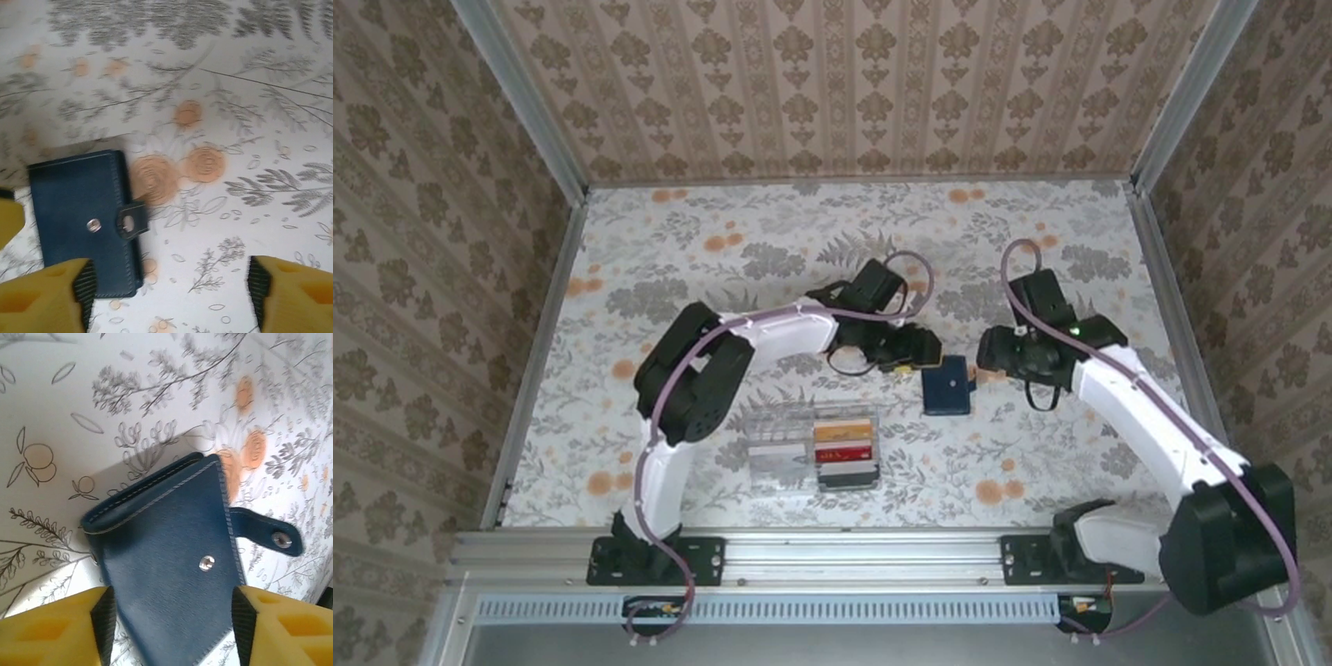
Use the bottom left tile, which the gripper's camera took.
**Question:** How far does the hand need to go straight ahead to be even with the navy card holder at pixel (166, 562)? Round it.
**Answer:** 3 centimetres.

